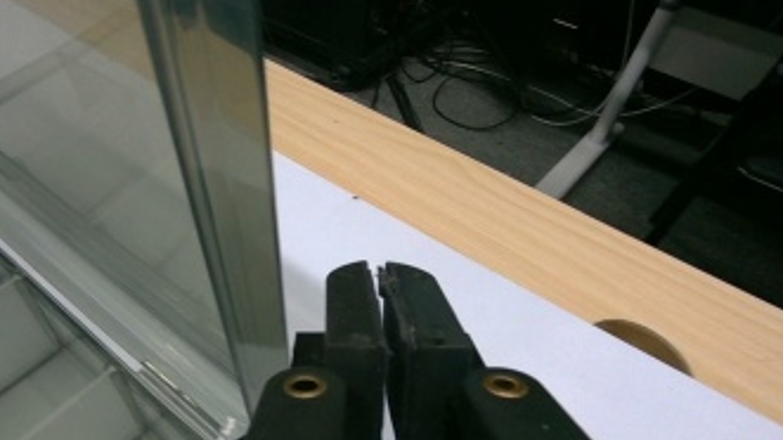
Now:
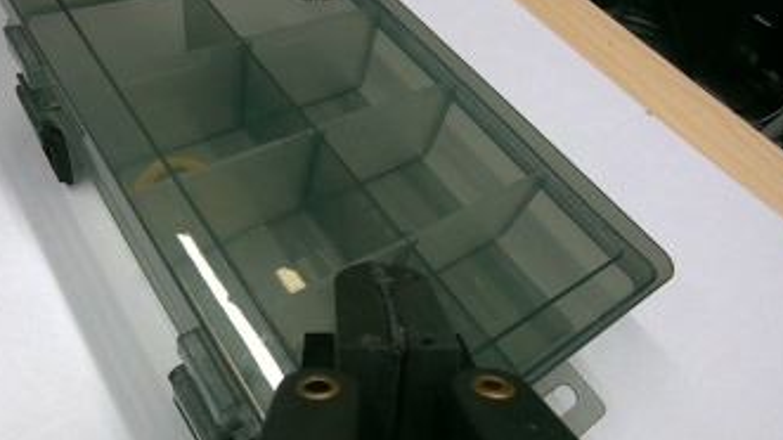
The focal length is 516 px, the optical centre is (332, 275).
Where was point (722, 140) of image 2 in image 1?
[460, 192]
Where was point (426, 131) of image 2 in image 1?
[35, 326]
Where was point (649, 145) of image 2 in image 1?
[354, 235]
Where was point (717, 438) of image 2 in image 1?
out of view
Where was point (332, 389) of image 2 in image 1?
on the gripper
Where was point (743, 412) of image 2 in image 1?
out of view
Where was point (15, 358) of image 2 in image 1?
out of view
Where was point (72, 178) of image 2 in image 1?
out of view
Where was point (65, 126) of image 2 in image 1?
out of view
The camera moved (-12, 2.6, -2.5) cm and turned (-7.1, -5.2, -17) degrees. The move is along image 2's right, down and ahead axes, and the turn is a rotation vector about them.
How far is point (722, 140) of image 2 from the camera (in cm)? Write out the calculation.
Match in image 1: (460, 192)
Lens distortion: small
With the camera's turn undone = (460, 192) rotated by (7.1, 5.2, 17) degrees = (544, 173)
Parallax in x = 544 - 722 = -178 px
Pixels from centre = 544 - 332 = 212 px
Depth = (focal length * move right - pixels from centre * move ahead) / parallax = (516 * (-12) - 212 * (-2.5)) / (-178) = (-6192 - (-530)) / (-178) = -5662 / (-178) = 31.8 cm
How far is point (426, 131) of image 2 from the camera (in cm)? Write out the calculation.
Match in image 1: (35, 326)
Lens distortion: small
With the camera's turn undone = (35, 326) rotated by (7.1, 5.2, 17) degrees = (100, 183)
Parallax in x = 100 - 426 = -326 px
Pixels from centre = 100 - 332 = -232 px
Depth = (focal length * move right - pixels from centre * move ahead) / parallax = (516 * (-12) - (-232) * (-2.5)) / (-326) = (-6192 - 580) / (-326) = -6772 / (-326) = 20.8 cm
